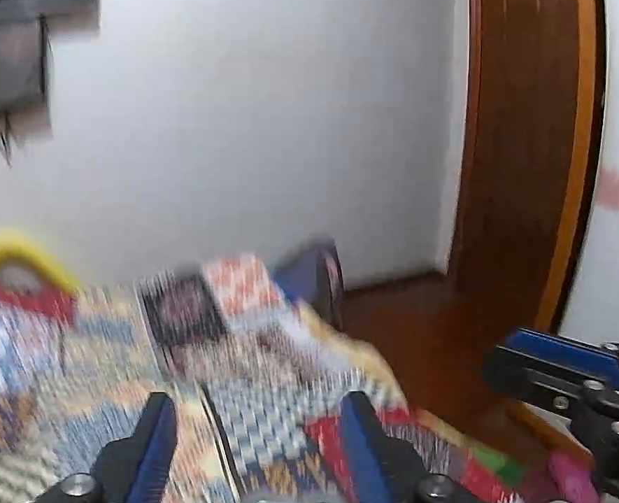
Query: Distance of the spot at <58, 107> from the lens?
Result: Around 1160 millimetres.
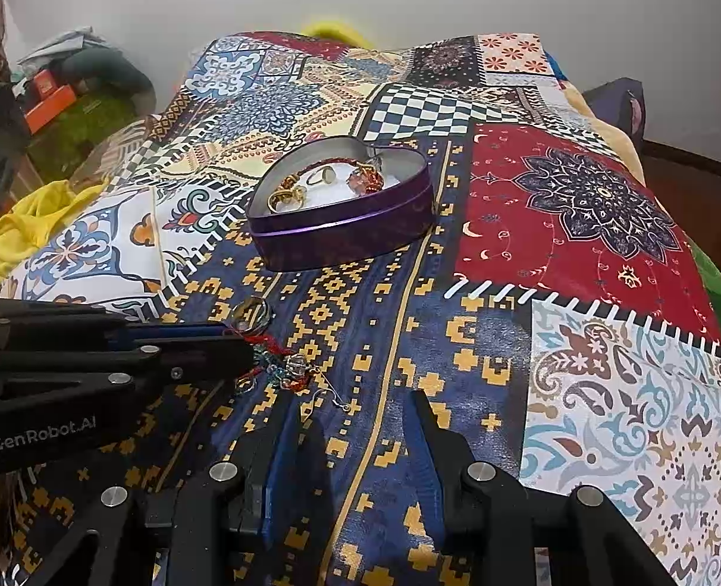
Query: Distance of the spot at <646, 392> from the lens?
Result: Around 101 millimetres.
